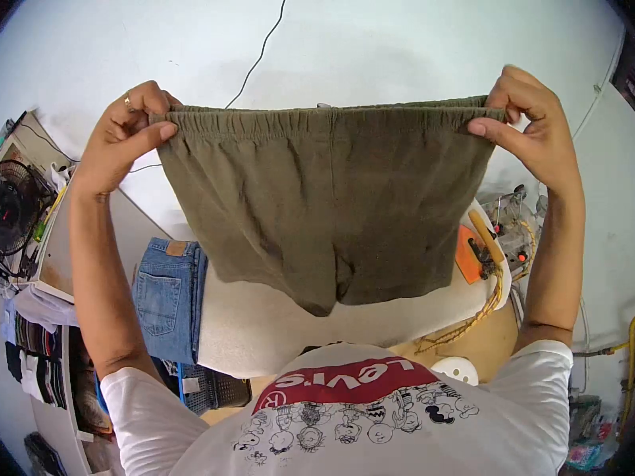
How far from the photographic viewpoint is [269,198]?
24.7 cm

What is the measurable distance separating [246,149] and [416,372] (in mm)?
288

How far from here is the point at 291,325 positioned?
1.923ft

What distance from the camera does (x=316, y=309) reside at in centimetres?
41.6

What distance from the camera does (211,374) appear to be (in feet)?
2.913

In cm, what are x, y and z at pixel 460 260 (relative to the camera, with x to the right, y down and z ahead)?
(40.3, 6.5, 60.3)

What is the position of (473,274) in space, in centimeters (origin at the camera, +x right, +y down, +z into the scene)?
(43.9, 10.5, 58.0)

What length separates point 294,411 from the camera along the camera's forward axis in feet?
0.640

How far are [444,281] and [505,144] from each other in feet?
0.969

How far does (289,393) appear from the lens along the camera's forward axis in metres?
0.217

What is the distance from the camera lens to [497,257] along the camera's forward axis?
0.520 meters

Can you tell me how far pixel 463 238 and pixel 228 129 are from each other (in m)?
0.684

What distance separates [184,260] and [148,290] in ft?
0.524

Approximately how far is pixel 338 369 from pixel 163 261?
60.2 centimetres

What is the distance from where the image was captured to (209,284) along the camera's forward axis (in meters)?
0.617

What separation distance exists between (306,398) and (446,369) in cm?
91.7

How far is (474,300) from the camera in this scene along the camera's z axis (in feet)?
1.898

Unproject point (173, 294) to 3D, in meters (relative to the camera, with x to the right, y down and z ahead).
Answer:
(-0.404, 0.159, 0.588)
